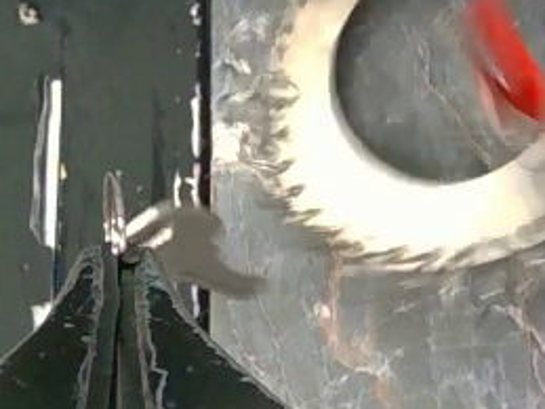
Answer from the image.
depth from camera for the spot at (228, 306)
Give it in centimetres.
34.9 cm

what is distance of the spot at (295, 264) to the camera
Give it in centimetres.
34.6 cm

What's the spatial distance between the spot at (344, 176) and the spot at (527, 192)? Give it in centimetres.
6.3 cm

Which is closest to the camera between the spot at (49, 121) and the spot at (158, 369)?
The spot at (158, 369)

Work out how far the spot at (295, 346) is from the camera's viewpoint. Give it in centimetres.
34.2 cm

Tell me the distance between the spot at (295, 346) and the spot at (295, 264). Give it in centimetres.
3.0 cm

